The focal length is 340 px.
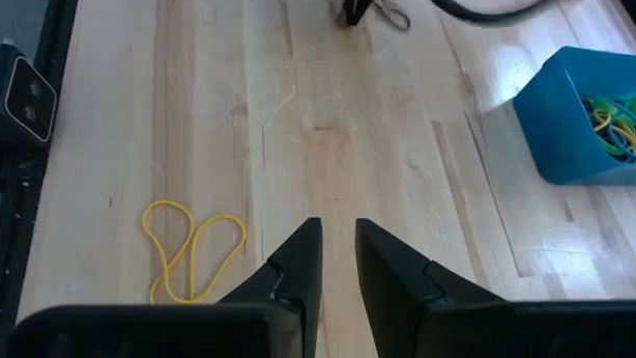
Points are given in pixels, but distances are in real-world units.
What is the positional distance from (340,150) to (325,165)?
0.80 inches

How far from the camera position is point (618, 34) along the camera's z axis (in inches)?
19.15

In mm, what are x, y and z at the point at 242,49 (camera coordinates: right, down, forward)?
(-70, -120, 311)

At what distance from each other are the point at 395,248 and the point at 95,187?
229 millimetres

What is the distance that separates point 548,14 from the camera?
46.3 cm

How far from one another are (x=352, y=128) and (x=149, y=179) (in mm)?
173

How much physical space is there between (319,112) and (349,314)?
170 mm

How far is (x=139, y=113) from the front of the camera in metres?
0.261

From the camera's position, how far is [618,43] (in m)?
0.477

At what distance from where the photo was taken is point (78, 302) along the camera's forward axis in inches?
8.03

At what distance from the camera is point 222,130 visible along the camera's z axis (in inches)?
10.77

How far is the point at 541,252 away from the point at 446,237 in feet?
0.315

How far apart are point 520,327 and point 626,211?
43.2 centimetres

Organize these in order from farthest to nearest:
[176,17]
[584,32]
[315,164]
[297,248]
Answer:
[584,32], [176,17], [315,164], [297,248]

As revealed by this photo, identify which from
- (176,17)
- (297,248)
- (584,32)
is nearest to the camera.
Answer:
(297,248)

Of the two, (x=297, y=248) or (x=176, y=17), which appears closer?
(x=297, y=248)

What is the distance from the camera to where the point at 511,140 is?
1.151ft

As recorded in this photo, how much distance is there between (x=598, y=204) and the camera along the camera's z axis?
0.346m

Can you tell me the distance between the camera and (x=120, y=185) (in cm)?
23.7

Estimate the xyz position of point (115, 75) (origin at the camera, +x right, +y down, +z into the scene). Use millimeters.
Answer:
(-163, -84, 268)

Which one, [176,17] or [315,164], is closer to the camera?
[315,164]

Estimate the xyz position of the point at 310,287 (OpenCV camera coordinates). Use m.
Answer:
(-0.001, 0.021, 0.064)

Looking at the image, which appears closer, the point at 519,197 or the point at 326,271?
the point at 326,271
